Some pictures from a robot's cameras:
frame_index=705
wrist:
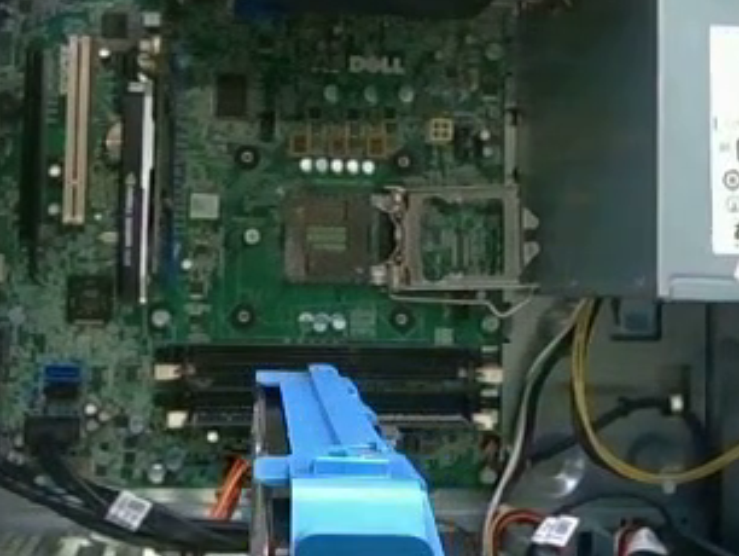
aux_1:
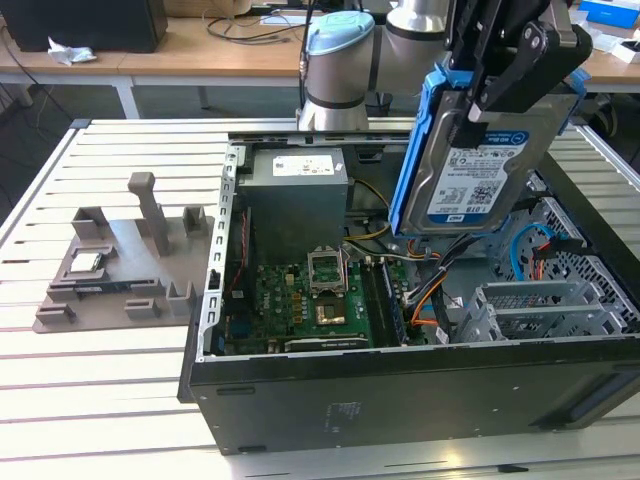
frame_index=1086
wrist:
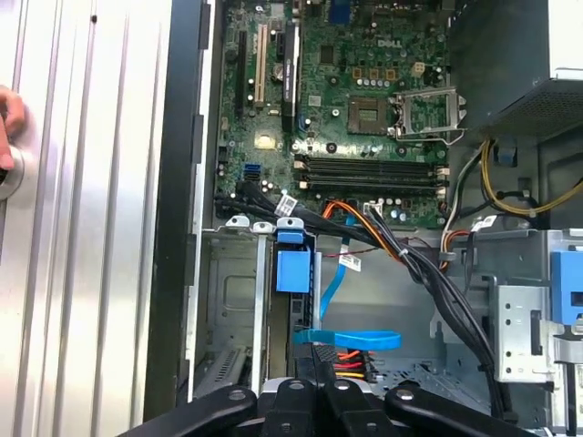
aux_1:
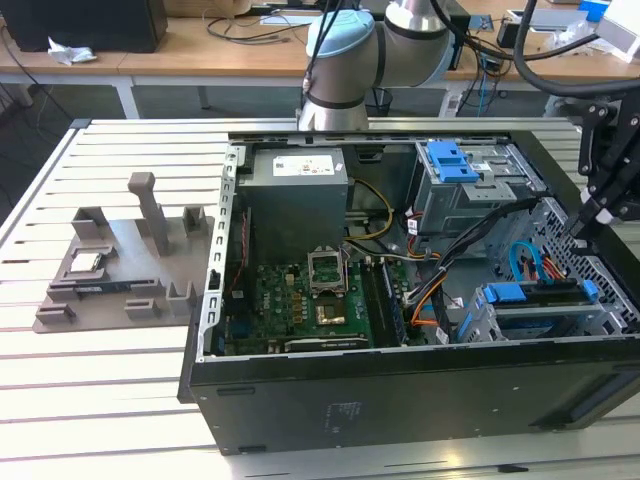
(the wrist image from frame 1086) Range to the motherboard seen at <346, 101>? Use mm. It's roughly 389 mm from the lens.
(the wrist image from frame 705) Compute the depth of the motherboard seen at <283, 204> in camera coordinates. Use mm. 451 mm or so.
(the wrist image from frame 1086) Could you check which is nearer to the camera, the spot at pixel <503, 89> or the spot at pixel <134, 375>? It looks like the spot at pixel <503, 89> is nearer.
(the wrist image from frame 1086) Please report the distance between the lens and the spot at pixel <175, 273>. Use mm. About 214 mm.
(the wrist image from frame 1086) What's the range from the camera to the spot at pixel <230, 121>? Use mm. That's 383 mm.
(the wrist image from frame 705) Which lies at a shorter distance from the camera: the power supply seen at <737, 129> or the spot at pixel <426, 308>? The power supply seen at <737, 129> is closest.
